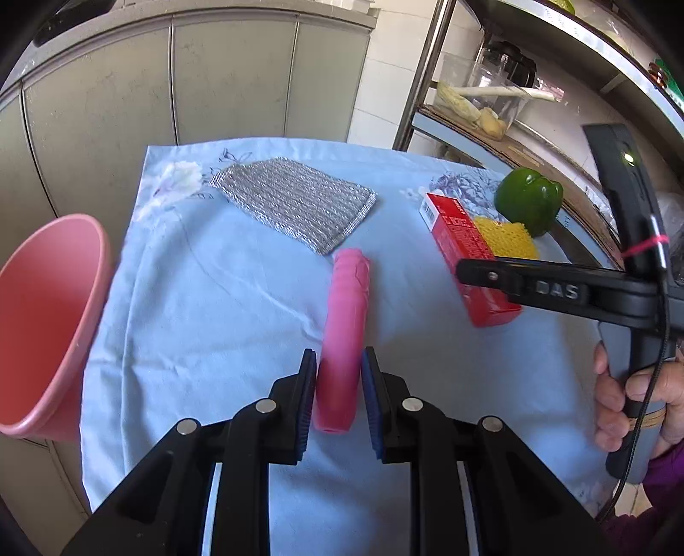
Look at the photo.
Operator: Estimate depth: the silver scouring cloth at column 295, row 205. Answer in centimeters. No need to be exact.
Robot: In camera coordinates, the silver scouring cloth at column 295, row 205 has a depth of 21 centimetres.
Operator: Between the pink plastic roll and the metal shelf rack, which is nearer the lens?
Robot: Looking at the metal shelf rack and the pink plastic roll, what sits nearer the lens is the pink plastic roll.
Operator: How far back from the lens is the light blue cloth at column 205, row 308, in centimeters? No need to be exact.
Robot: Along the camera's viewing axis, the light blue cloth at column 205, row 308 is 15 centimetres out.
Operator: Does the pink plastic roll have a width larger than 1 centimetre? (Y/N)
Robot: Y
